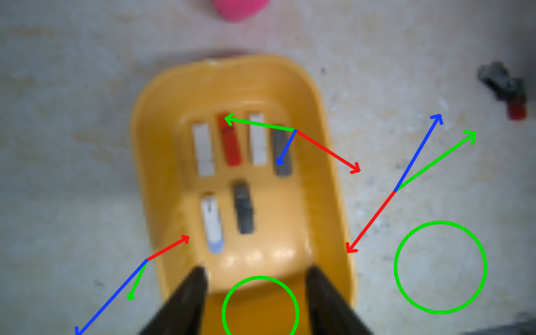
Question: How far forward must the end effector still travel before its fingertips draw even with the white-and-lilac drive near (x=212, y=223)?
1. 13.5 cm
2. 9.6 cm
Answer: 2

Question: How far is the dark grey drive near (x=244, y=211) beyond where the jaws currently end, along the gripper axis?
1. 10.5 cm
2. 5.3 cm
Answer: 1

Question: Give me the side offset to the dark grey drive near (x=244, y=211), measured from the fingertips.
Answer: left by 1.8 cm

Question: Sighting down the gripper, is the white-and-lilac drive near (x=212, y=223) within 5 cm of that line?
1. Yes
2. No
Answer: 2

